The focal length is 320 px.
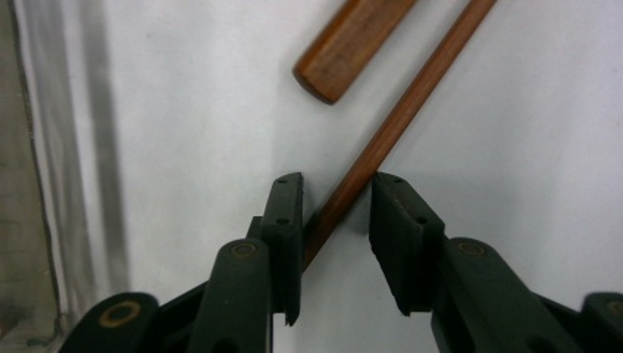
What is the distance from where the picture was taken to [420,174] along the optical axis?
10.6cm

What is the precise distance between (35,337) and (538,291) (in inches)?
6.96

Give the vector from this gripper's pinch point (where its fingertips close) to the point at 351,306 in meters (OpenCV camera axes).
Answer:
(0.005, 0.040, 0.003)

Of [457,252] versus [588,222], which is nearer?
[457,252]

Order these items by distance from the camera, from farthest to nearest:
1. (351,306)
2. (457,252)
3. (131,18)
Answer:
(351,306), (131,18), (457,252)

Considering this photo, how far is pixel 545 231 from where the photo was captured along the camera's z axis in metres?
0.111

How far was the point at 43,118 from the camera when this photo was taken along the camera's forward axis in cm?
10.0

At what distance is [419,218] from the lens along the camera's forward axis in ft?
0.230

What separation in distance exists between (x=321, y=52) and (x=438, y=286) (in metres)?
0.066

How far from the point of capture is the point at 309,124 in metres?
0.103

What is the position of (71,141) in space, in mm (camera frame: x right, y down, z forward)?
(-78, -11, 103)

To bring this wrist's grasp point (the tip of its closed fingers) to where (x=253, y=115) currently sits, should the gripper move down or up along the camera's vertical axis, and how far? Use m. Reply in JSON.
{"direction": "up", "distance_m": 0.027}

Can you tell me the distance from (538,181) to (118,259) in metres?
0.148

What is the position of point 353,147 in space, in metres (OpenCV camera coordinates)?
(0.014, -0.009, 0.104)

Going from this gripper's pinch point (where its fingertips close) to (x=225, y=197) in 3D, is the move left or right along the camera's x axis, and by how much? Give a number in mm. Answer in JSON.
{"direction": "left", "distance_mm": 39}

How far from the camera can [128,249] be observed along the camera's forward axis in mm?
111

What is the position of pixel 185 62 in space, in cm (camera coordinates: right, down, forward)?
(-3.9, -3.5, 9.8)

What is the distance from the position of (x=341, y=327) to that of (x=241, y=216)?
0.182 ft

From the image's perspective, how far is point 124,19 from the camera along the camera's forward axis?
0.095 metres

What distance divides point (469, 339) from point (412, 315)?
0.066 m

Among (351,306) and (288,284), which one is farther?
(351,306)

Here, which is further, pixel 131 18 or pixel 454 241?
pixel 131 18

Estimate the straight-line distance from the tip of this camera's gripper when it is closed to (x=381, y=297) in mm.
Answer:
40

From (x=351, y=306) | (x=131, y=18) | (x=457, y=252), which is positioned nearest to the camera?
(x=457, y=252)

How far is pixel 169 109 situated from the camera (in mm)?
101

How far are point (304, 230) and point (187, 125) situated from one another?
2.04 inches

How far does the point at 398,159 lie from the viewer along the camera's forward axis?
0.105 metres
